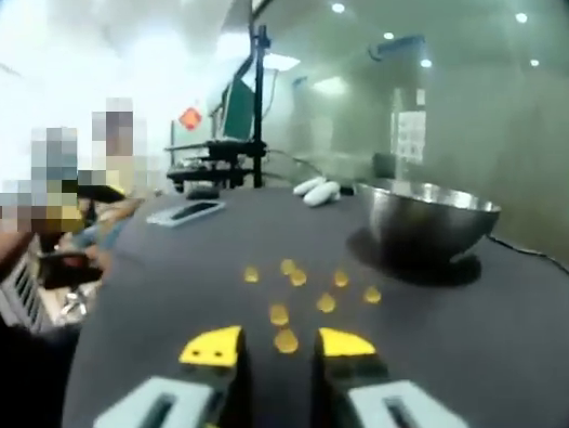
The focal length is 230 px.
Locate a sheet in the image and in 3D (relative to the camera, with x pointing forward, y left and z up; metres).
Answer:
(410, 134), at (0.592, -0.384, 0.246)

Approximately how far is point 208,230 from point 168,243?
0.244 feet

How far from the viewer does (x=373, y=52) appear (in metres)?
0.622

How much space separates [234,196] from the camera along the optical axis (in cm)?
61.8

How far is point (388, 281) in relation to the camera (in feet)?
0.710

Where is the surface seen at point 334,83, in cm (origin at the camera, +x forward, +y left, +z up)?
(85.4, -21.7, 56.3)

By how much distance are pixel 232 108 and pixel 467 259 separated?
82.1cm

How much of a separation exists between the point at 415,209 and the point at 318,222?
239 millimetres

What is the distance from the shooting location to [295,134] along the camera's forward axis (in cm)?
122.5

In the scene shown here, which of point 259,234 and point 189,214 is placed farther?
point 189,214

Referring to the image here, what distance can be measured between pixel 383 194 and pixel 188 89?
312.7cm

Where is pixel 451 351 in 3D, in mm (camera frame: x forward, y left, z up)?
(111, -125, -99)

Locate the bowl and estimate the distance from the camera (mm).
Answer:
(427, 218), 175 mm

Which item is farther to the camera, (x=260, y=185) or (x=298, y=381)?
(x=260, y=185)

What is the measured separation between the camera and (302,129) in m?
1.152

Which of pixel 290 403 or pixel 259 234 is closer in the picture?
pixel 290 403

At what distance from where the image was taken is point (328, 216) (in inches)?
18.03

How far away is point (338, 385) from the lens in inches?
2.32

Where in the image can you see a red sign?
[189, 118]

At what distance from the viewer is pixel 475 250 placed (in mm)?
285
